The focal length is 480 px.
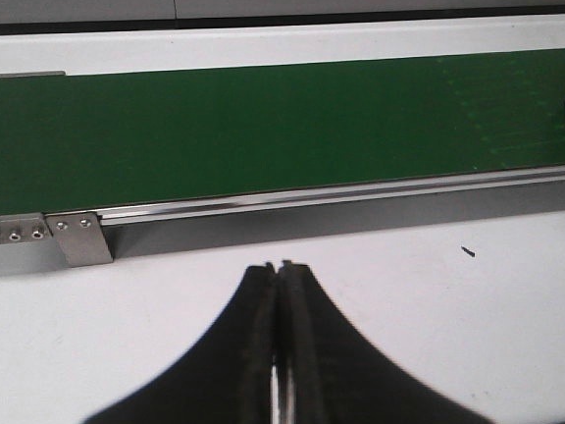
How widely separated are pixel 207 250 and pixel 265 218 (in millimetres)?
60

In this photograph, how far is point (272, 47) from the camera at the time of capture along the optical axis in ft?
1.878

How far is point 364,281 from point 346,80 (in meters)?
0.182

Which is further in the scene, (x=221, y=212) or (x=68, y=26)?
(x=68, y=26)

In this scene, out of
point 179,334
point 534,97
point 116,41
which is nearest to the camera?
point 179,334

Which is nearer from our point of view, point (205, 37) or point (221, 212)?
point (221, 212)

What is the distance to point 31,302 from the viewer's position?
0.367 meters

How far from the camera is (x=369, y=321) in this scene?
14.92 inches

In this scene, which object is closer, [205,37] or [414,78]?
[414,78]

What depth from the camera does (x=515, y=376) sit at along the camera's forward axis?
36.3cm

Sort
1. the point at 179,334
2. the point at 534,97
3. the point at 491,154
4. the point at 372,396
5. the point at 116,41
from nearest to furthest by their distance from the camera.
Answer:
the point at 372,396, the point at 179,334, the point at 491,154, the point at 534,97, the point at 116,41

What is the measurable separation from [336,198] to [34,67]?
14.76 inches

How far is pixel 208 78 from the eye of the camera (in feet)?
1.412

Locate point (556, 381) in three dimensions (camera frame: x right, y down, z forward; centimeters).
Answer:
(20.0, 12.3, 36.3)

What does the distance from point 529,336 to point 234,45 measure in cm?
42.7

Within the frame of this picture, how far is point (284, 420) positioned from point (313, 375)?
0.094 feet

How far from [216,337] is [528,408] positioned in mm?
344

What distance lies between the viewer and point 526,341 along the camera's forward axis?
379 mm

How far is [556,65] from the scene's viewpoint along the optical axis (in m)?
0.472

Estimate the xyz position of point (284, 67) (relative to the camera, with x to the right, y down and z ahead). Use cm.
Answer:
(0.2, -13.6, 44.5)

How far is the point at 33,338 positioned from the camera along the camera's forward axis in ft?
1.154

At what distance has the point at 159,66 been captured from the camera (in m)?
0.537

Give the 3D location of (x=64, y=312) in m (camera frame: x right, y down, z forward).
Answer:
(-0.163, 0.075, 0.365)
